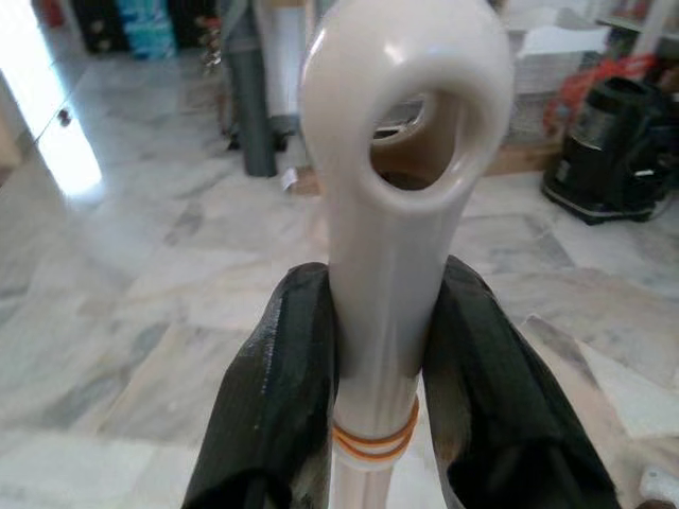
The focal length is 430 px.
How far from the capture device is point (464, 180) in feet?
0.23

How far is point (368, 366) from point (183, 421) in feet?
3.11

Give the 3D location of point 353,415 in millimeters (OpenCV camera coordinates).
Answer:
(2, 38, 102)

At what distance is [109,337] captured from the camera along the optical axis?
107.7cm

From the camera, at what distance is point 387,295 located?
0.240ft

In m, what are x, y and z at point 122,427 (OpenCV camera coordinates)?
(-0.463, 0.358, 0.896)

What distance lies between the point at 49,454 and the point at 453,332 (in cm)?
106.4

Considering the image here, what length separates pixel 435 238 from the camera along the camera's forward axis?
2.79 inches

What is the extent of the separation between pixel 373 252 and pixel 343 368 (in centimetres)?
3.3

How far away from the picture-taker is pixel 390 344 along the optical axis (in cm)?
8.1

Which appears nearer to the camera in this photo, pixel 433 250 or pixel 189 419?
pixel 433 250

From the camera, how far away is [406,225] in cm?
6.4

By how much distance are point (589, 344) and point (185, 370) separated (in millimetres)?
979

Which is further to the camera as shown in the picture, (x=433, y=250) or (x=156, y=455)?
(x=156, y=455)

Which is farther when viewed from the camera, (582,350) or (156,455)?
(582,350)

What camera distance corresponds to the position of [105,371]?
39.33 inches

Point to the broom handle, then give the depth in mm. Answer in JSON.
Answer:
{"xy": [395, 212], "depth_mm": 63}

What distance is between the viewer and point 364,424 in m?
0.10
